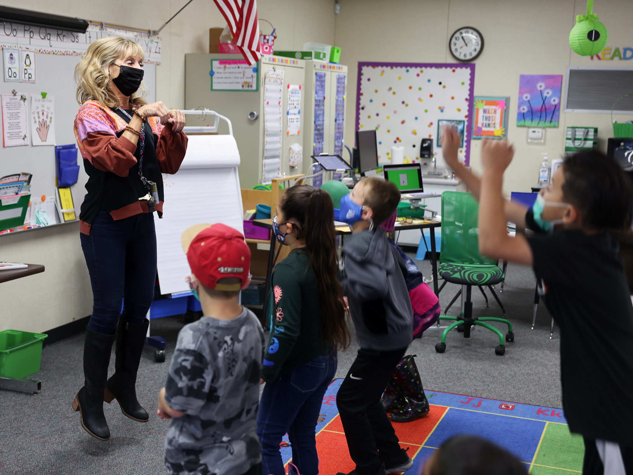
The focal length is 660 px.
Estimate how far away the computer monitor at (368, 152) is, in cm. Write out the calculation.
Edges: (360, 131), (364, 175)
Real size ≈ 40.9 cm
Size in pixels = √((364 - 360)² + (175 - 131)²) = 44 px
Distance = focal length × real size / size in pixels = 660 × 40.9 / 44 = 613.5 cm
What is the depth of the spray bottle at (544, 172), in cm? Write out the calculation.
Edges: (546, 153), (542, 187)
Real size ≈ 35.9 cm
Size in pixels = √((546 - 542)² + (187 - 153)²) = 34 px
Distance = focal length × real size / size in pixels = 660 × 35.9 / 34 = 696.9 cm
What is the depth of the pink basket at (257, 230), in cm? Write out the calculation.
Edges: (243, 229), (270, 230)
Real size ≈ 18.5 cm
Size in pixels = √((270 - 243)² + (230 - 229)²) = 27 px
Distance = focal length × real size / size in pixels = 660 × 18.5 / 27 = 452.2 cm
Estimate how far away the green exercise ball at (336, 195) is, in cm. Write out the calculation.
Edges: (323, 184), (340, 208)
Real size ≈ 15.9 cm
Size in pixels = √((340 - 323)² + (208 - 184)²) = 29 px
Distance = focal length × real size / size in pixels = 660 × 15.9 / 29 = 361.9 cm
